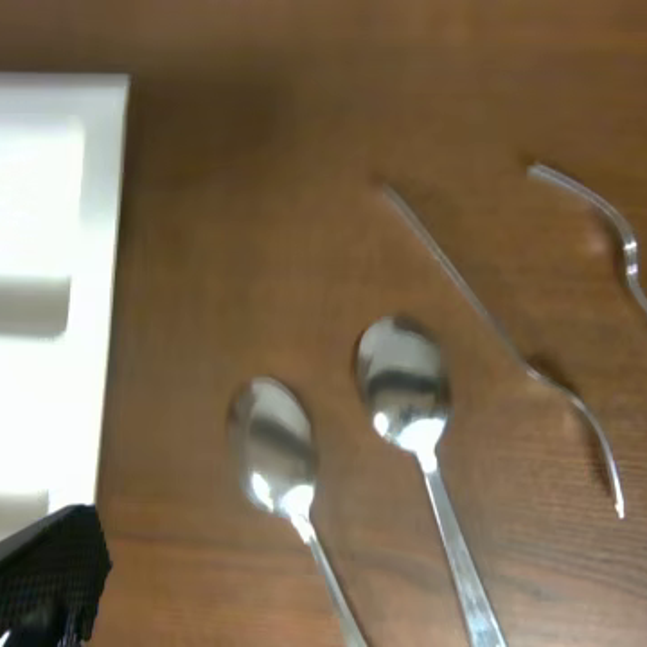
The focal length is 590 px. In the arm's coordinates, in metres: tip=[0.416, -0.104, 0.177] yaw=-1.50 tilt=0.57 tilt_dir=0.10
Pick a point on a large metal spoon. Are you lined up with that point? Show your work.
Large metal spoon: at (405, 389)
Going straight down, the gripper lands at: (384, 447)
Gap right in the picture ≈ 0.010 m
Gap up in the picture ≈ 0.028 m
Picture right, in the arm's axes = (cos(yaw), sin(yaw)) = (cos(-1.50), sin(-1.50)) = (0.071, -0.997)
Picture up, in the arm's axes = (-sin(yaw), cos(yaw)) = (0.997, 0.071)
Move = gap right * picture right + gap up * picture up = 0.010 * (0.071, -0.997) + 0.028 * (0.997, 0.071) = (0.029, -0.008) m
New position = tip + move = (0.416, -0.104) + (0.029, -0.008) = (0.445, -0.112) m
Length of the move = sqrt(0.029^2 + (-0.008)^2) = 0.030 m
Lined up (within 0.02 m)? 0.030 >= 0.02, so no
